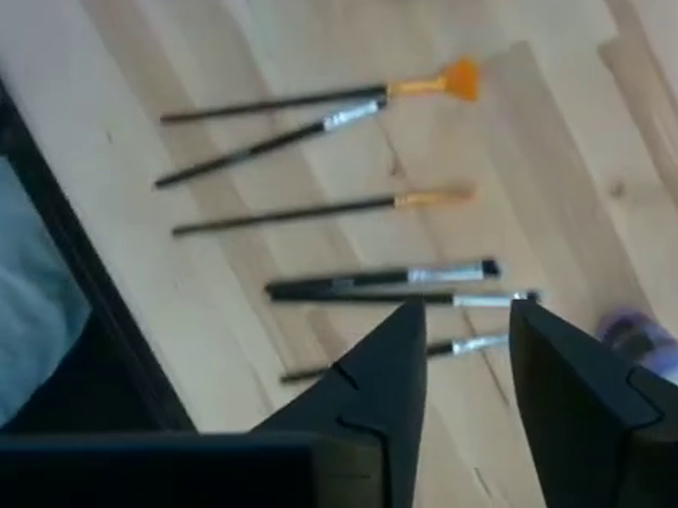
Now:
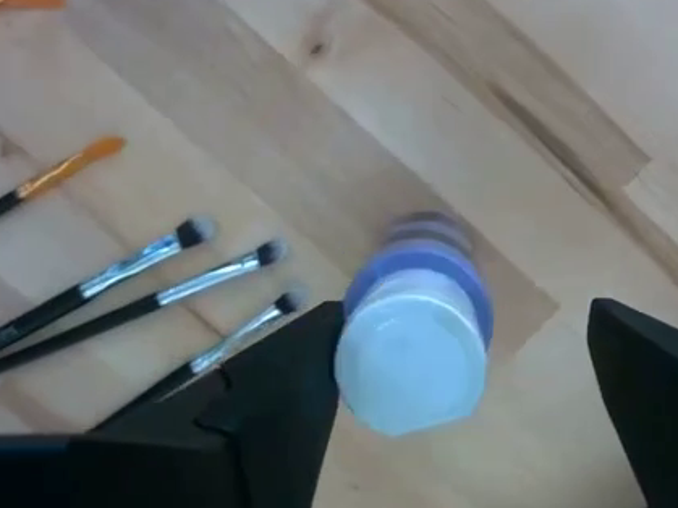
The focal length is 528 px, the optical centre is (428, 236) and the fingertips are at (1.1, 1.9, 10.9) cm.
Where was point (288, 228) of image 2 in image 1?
[550, 288]
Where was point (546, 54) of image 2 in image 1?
out of view
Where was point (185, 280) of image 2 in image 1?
[473, 294]
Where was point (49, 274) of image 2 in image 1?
[384, 257]
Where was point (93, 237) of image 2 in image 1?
[422, 246]
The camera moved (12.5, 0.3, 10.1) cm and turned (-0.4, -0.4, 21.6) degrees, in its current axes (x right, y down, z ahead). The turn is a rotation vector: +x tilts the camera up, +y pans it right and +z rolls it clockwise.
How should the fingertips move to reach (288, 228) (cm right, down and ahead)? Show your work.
In image 1: (550, 288)
Lens distortion: small
Corrected for the turn = (550, 288) rotated by (0.4, 0.4, -21.6) degrees = (564, 235)
Shift in x = 564 - 288 = 276 px
Pixels from centre = 564 - 428 = 136 px
Depth = (focal length * move right - pixels from centre * move ahead) / shift = (528 * 12.5 - 136 * 10.1) / 276 = (6600 - 1373.6) / 276 = 5226.4 / 276 = 18.9 cm
Right of the camera = (x - centre x) * depth / focal length = (288 - 428) * 18.9 / 528 = -5.0 cm
Down from the camera = (y - centre y) * depth / focal length = (228 - 236) * 18.9 / 528 = -0.3 cm
From the fingertips = (right, down, depth) - fingertips = (-5.0, -0.3, 18.9) - (1.1, 1.9, 10.9) = (-6.1, -2.2, 8.0) cm
Between the fingers? no
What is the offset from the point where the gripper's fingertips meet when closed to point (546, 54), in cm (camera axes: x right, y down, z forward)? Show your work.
In image 1: out of view, so can't triangulate
Depth by eye: about 17.6 cm
Right of the camera = (x - centre x) * depth / focal length = (546 - 428) * 17.6 / 528 = 3.9 cm
Down from the camera = (y - centre y) * depth / focal length = (54 - 236) * 17.6 / 528 = -6.1 cm
From the fingertips = (right, down, depth) - fingertips = (3.9, -6.1, 17.6) - (1.1, 1.9, 10.9) = (2.8, -8.0, 6.7) cm
Between the fingers? no
